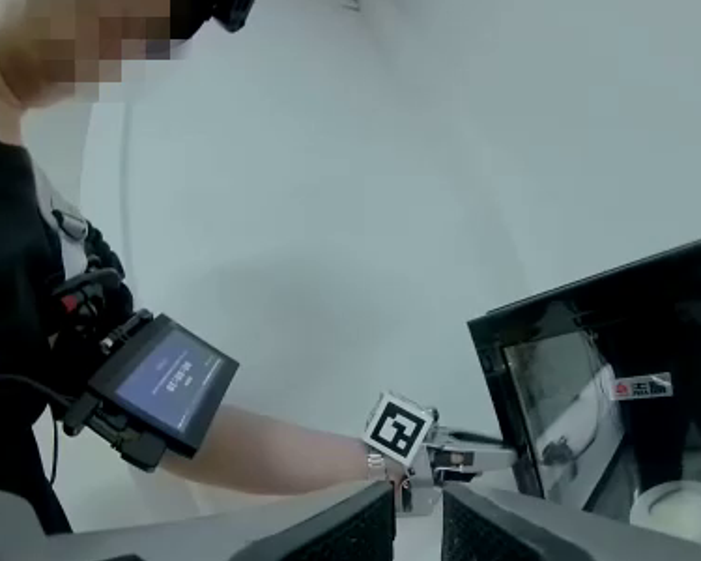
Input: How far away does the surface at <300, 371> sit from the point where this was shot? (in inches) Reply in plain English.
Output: Approximately 22.5in.
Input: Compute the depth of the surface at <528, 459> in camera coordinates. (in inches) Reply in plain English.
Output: About 9.8in.
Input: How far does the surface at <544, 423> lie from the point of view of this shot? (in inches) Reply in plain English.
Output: About 9.6in from the camera.
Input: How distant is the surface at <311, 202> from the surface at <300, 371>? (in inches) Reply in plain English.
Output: About 16.0in.
